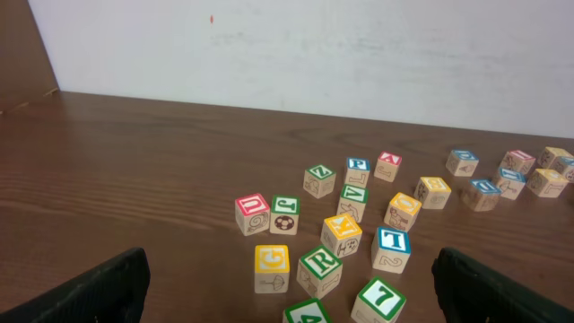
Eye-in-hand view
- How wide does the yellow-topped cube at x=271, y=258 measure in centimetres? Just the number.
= 2.9
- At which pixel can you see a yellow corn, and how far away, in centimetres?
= No yellow corn in view
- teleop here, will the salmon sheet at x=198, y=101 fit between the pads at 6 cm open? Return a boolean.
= No salmon sheet visible
